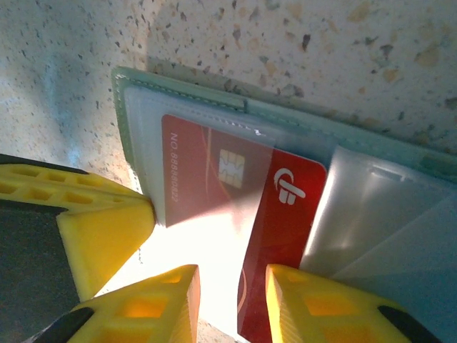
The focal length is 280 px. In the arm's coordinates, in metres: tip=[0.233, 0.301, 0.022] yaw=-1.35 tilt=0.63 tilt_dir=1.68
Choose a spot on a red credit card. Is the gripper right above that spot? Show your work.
Red credit card: pixel (285, 207)
Spot straight below the gripper: (244, 267)
Gap right in the picture ≈ 0.015 m
Gap up in the picture ≈ 0.029 m
Picture right, in the arm's axes = (cos(yaw), sin(yaw)) = (cos(-1.35), sin(-1.35)) = (0.219, -0.976)
Picture up, in the arm's axes = (-sin(yaw), cos(yaw)) = (0.976, 0.219)
Move = gap right × picture right + gap up × picture up = 0.015 × (0.219, -0.976) + 0.029 × (0.976, 0.219) = (0.032, -0.008) m
Goal = tip + move = (0.233, 0.301) + (0.032, -0.008) = (0.265, 0.293) m
Length of the move = √(0.032² + (-0.008)²) = 0.033 m
Lined up (within 0.02 m)? 0.033 ≥ 0.02, so no
